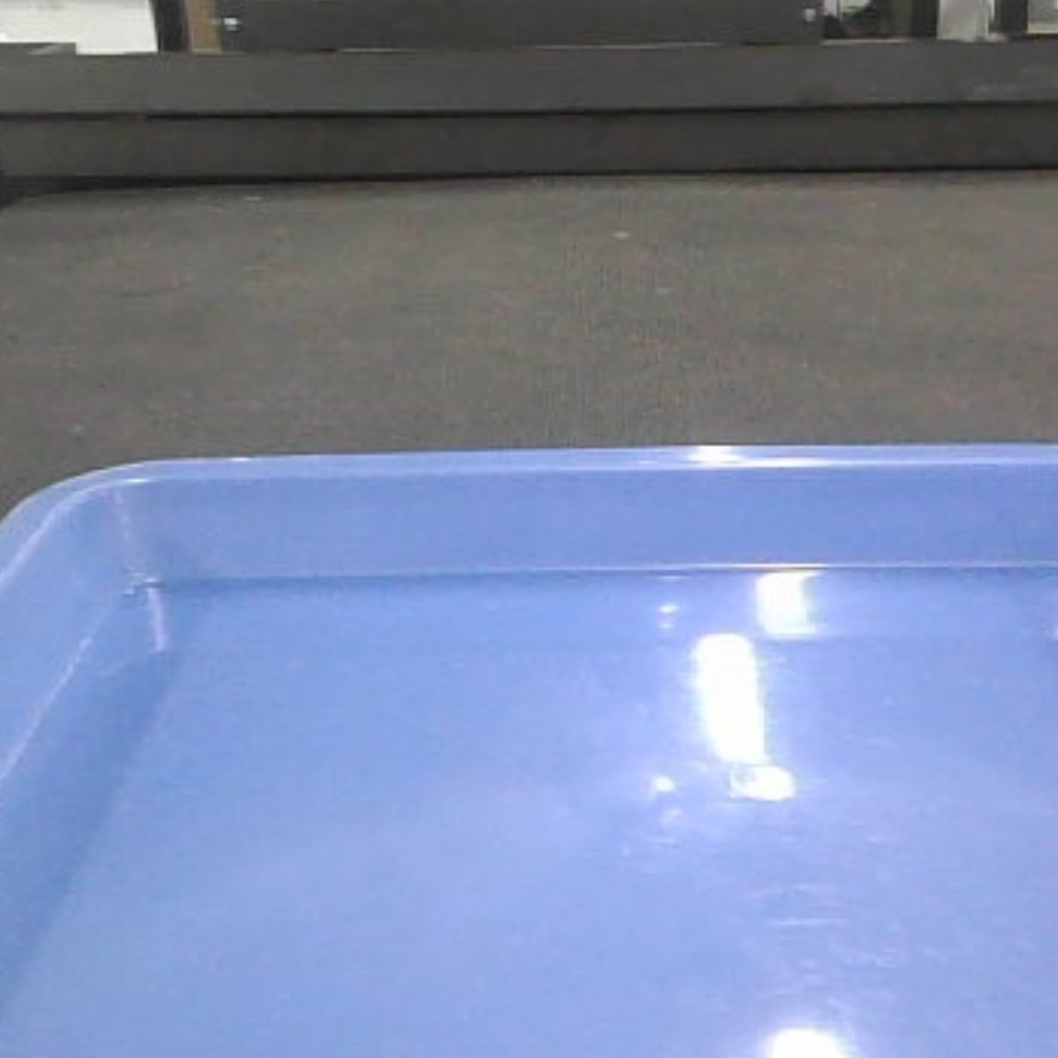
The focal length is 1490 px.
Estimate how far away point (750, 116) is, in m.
0.971
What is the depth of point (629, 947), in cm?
28.2
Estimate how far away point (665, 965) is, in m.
0.278
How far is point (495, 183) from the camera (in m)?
0.992
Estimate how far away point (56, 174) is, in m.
1.022
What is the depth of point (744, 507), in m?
0.430
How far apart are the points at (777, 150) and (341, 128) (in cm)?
28.9
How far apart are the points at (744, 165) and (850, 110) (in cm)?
7.6
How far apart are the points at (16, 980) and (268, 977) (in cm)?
4.7
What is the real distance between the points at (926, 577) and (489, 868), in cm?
17.8
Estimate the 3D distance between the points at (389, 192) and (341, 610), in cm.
62.4
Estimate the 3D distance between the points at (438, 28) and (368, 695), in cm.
152.3
